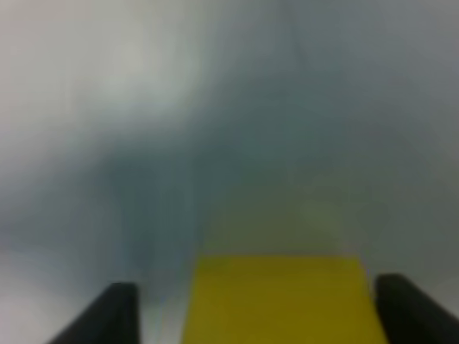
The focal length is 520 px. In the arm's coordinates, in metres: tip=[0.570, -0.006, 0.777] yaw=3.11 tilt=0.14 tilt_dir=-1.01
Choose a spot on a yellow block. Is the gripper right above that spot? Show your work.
Yellow block: at (274, 316)
Spot straight below the gripper: (243, 303)
Error right in the picture ≈ 0.007 m
Error up in the picture ≈ 0.004 m
Picture right, in the arm's axes = (cos(yaw), sin(yaw)) = (cos(3.11), sin(3.11)) = (-1.000, 0.032)
Picture up, in the arm's axes = (-sin(yaw), cos(yaw)) = (-0.032, -1.000)
Move = error right × picture right + error up × picture up = 0.007 × (-1.000, 0.032) + 0.004 × (-0.032, -1.000) = (-0.007, -0.004) m
Target = tip + move = (0.570, -0.006) + (-0.007, -0.004) = (0.563, -0.010) m
Length of the move = √((-0.007)² + (-0.004)²) = 0.008 m
Lined up (within 0.02 m)? 0.008 < 0.02, so yes
